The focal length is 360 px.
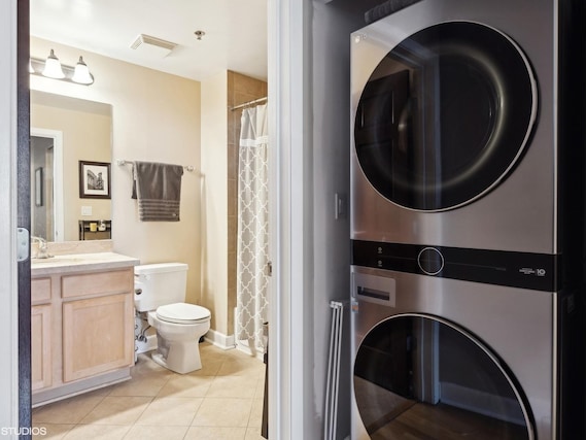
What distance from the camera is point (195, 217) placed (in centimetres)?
344

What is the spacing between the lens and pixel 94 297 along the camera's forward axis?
7.72ft

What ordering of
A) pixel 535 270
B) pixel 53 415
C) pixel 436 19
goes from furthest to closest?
pixel 53 415
pixel 436 19
pixel 535 270

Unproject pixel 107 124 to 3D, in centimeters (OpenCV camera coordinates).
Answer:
(-150, -78, 293)

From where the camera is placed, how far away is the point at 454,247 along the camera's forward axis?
108 centimetres

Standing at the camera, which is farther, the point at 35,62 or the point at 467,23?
the point at 35,62

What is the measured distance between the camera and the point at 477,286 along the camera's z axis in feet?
3.39

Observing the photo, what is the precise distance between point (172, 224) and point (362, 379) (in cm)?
243

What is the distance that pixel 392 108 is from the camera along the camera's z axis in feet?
4.06

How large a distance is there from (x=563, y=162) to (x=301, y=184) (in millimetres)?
827

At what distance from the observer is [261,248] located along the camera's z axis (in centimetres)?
296

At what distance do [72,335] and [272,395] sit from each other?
151 cm

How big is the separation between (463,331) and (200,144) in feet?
9.73

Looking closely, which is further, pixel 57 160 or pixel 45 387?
pixel 57 160

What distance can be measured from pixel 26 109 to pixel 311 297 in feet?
3.59

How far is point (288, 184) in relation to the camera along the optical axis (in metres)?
1.41

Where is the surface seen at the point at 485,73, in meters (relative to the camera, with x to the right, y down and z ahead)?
(0.54, -0.41, 1.01)

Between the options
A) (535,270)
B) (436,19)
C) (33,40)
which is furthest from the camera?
(33,40)

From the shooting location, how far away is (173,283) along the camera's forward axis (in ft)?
9.94

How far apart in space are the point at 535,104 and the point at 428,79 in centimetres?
32

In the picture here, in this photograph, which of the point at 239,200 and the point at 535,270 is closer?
the point at 535,270

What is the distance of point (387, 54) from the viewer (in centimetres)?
124

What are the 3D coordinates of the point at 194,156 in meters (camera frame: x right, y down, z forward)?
(-0.93, -0.60, 3.42)
